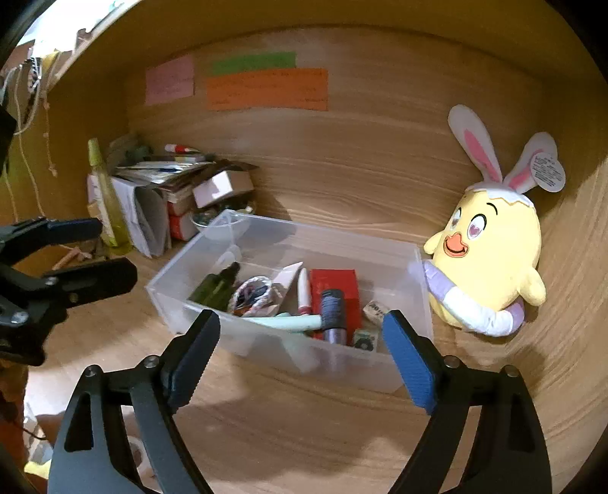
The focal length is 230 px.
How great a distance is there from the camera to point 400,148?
0.911 ft

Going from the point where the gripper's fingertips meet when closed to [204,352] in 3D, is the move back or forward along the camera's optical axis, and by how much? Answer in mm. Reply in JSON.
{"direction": "back", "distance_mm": 41}

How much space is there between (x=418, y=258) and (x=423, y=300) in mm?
68

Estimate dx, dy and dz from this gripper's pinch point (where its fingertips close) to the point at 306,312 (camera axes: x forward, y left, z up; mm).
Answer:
(119, -6, -29)

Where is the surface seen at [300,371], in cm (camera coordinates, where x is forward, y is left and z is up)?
(20.3, 0.0, -11.3)

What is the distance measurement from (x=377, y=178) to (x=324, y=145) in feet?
0.297

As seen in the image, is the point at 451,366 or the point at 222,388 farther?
the point at 222,388

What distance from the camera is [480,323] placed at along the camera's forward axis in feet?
0.544

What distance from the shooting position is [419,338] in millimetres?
84

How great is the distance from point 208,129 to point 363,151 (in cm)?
26.4

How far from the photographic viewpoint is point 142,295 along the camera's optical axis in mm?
275

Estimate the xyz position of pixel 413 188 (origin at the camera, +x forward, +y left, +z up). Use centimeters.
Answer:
(30.1, -16.3, 9.2)

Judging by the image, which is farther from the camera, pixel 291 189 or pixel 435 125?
pixel 291 189

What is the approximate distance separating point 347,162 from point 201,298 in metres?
0.263

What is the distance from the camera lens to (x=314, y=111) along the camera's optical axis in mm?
287

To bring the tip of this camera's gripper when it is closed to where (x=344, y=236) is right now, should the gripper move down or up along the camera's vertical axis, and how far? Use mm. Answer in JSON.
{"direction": "up", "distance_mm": 56}

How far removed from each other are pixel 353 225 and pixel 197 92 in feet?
1.181

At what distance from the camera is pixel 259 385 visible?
19.6cm

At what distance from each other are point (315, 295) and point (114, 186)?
36.2 cm

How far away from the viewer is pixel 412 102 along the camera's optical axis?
235 mm

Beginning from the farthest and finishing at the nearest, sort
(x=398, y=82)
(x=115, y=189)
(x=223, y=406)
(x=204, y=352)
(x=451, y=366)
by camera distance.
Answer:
(x=115, y=189) → (x=398, y=82) → (x=223, y=406) → (x=204, y=352) → (x=451, y=366)

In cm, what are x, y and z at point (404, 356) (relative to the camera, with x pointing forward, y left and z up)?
(8.5, -4.4, -4.4)

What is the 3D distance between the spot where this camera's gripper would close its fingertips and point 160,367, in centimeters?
8.2

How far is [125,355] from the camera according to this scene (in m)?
0.197

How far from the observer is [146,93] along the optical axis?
1.079 feet

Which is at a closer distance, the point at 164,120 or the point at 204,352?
the point at 204,352

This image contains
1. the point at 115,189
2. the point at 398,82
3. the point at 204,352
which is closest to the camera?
the point at 204,352
